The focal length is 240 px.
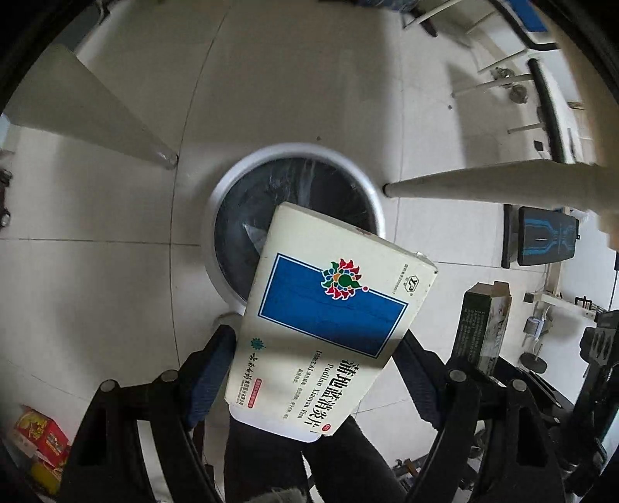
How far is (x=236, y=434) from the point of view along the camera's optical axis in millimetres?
360

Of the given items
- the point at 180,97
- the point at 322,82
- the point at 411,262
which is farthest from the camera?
the point at 322,82

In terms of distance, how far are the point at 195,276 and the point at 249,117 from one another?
408mm

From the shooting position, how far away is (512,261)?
864 mm

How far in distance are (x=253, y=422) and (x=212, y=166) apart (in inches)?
20.66

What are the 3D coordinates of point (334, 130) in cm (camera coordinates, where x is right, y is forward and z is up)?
(6.0, 54.8, 34.3)

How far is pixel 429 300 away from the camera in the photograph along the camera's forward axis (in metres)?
0.75

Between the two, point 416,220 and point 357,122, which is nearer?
point 357,122

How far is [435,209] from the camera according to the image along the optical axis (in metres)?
0.68

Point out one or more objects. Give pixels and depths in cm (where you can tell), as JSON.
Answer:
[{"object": "green box", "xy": [483, 325]}, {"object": "blue panel", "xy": [328, 310], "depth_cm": 9.7}, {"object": "white-rimmed bin", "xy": [231, 186], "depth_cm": 29.1}, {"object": "red carton", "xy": [38, 430]}]

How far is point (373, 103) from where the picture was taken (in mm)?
558

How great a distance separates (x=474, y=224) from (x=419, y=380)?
91.9cm

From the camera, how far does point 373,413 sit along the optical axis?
0.80 meters

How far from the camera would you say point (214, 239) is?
0.976 ft

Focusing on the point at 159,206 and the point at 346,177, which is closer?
the point at 346,177

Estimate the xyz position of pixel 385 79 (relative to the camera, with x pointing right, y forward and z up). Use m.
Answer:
(0.231, 0.552, 0.572)

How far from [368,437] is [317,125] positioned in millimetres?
1193

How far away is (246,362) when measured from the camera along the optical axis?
0.357 feet
